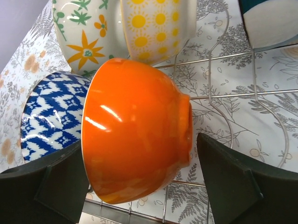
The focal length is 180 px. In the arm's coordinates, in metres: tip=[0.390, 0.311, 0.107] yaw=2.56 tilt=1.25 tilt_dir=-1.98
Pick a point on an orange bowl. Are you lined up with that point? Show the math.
Orange bowl: pixel (135, 154)
Where the gripper would land if lowered vertically: (147, 137)
Offset right in the image ~ 0.014 m (measured parallel to the ground, though from here the point appears left of the landing spot)
Offset up in the image ~ -0.018 m
Image right, in the arm's axes = (cos(yaw), sin(yaw)) = (cos(2.56), sin(2.56)) = (-0.836, 0.549)
Image up, in the arm's axes = (-sin(yaw), cos(yaw)) = (-0.549, -0.836)
Move = offset right * image right + offset up * image up = 0.014 * (-0.836, 0.549) + (-0.018) * (-0.549, -0.836) = (-0.002, 0.023) m
Goal = tip + move = (0.390, 0.311) + (-0.002, 0.023) = (0.388, 0.334) m
Length of the move = sqrt((-0.002)**2 + 0.023**2) = 0.023 m
Lined up (within 0.02 m)? 0.023 >= 0.02, so no
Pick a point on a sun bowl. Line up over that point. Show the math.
Sun bowl: pixel (153, 28)
Where the gripper would land if lowered vertically: (147, 137)
Offset right in the image ~ 0.020 m
Offset up in the image ~ 0.081 m
Image right, in the arm's axes = (cos(yaw), sin(yaw)) = (cos(2.56), sin(2.56)) = (-0.836, 0.549)
Image up, in the arm's axes = (-sin(yaw), cos(yaw)) = (-0.549, -0.836)
Move = offset right * image right + offset up * image up = 0.020 * (-0.836, 0.549) + 0.081 * (-0.549, -0.836) = (-0.061, -0.057) m
Goal = tip + move = (0.390, 0.311) + (-0.061, -0.057) = (0.329, 0.254) m
Length of the move = sqrt((-0.061)**2 + (-0.057)**2) = 0.083 m
Already lined up (within 0.02 m)? 0.083 >= 0.02, so no
